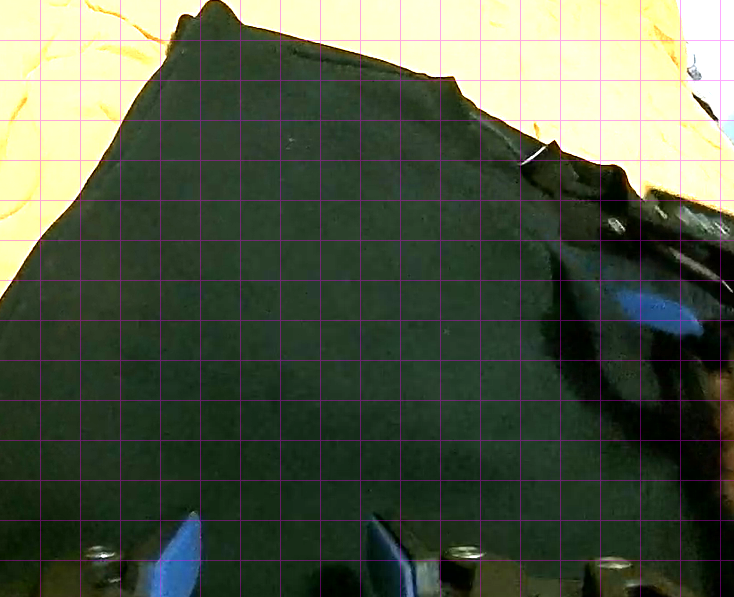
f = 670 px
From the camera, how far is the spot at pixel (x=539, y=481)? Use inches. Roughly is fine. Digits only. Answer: 9
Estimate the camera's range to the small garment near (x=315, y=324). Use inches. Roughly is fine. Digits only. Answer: 9
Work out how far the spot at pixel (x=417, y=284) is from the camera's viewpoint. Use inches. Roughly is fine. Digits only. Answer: 10
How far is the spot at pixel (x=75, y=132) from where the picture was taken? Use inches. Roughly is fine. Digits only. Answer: 9
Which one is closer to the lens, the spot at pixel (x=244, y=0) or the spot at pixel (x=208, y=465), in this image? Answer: spot at pixel (x=208, y=465)
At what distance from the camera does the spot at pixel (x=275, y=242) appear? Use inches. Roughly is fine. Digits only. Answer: 9
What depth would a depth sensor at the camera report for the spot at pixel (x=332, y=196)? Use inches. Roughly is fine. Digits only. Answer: 10
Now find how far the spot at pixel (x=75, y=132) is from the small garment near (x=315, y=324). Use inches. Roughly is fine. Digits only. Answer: 5
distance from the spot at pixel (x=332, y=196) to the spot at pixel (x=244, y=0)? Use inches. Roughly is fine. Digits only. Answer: 8
